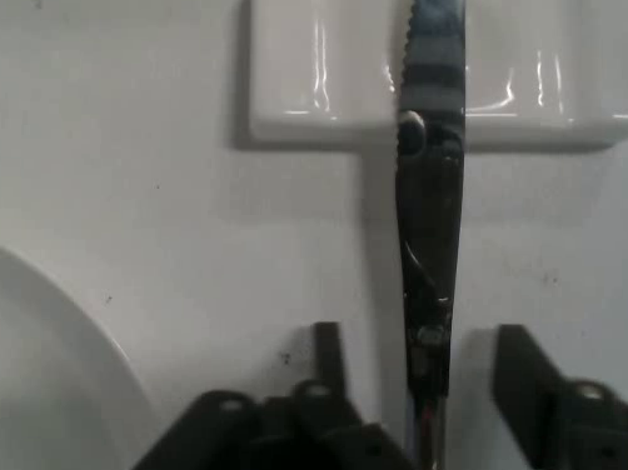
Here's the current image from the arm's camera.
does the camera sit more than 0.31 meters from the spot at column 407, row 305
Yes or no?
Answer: no
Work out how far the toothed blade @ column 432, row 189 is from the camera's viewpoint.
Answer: 0.203 meters
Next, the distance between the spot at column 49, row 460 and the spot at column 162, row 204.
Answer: 0.074 meters
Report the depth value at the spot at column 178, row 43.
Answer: 0.211 meters
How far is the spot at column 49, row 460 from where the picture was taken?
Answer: 0.197 meters
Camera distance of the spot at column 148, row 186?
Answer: 0.209 meters
